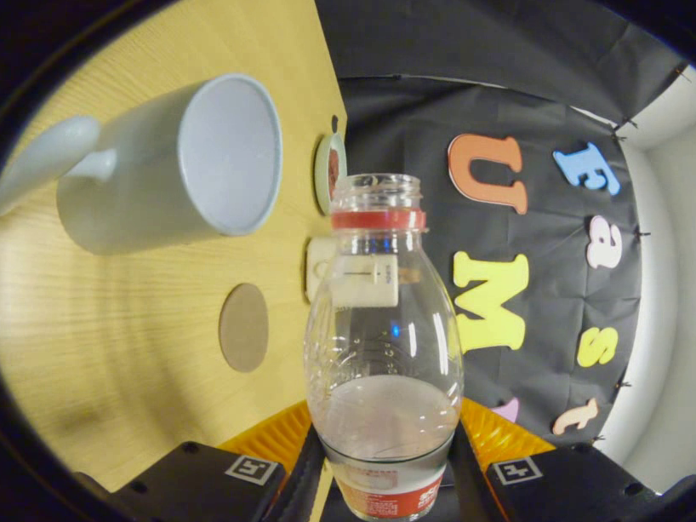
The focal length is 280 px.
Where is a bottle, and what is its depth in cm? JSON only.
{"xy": [385, 347], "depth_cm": 8.7}
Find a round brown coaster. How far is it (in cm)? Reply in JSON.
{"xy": [242, 327], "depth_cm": 28.0}
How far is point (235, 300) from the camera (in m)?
0.268
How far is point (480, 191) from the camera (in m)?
0.835
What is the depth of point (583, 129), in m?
0.874
